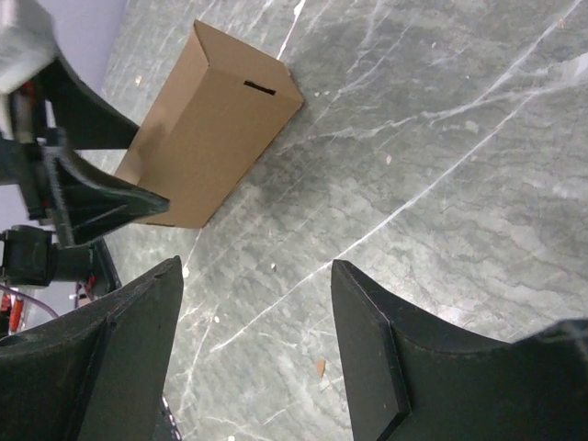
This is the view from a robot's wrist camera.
[request] How far is the spot at [446, 243] from where the picture was taken in metres?
[reply] 0.233 metres
[request] Next, the distance between the spot at [59, 170] and the paper box located at [211, 129]. Use metres.
[reply] 0.116 metres
[request] in the picture how much farther away the spot at [126, 131] is than the spot at [59, 170]
Use metres.
[reply] 0.101 metres
[request] How much distance separates the camera from the paper box located at [211, 129] in metres?
[reply] 0.311 metres
[request] depth from camera for the spot at [440, 341]
Use metres.
[reply] 0.069 metres
